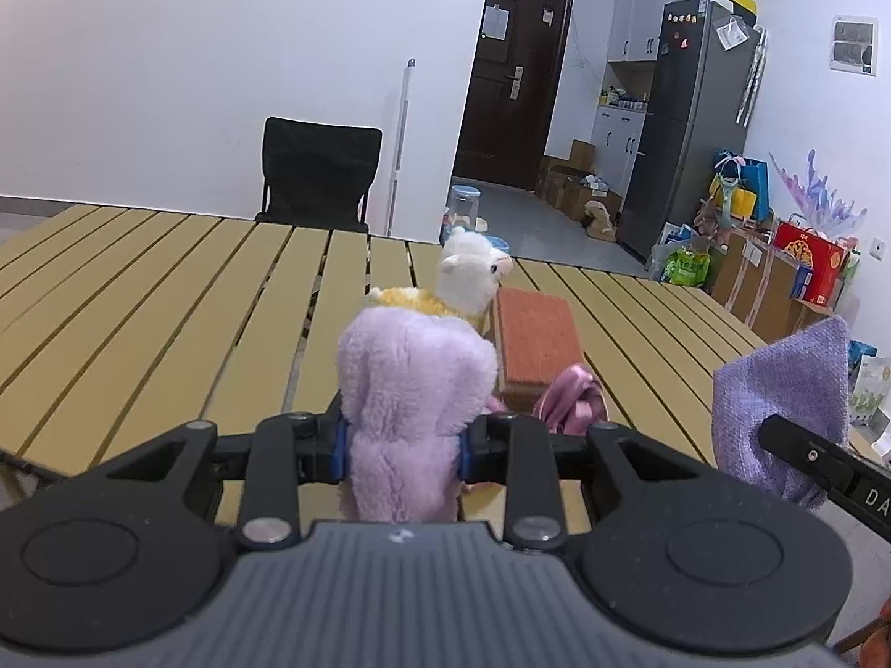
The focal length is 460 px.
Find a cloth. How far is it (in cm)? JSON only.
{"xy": [414, 376], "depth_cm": 10.8}
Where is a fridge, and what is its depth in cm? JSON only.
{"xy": [699, 78], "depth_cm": 211.7}
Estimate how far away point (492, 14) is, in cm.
352.4
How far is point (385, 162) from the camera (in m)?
1.798
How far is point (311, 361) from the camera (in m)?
0.386
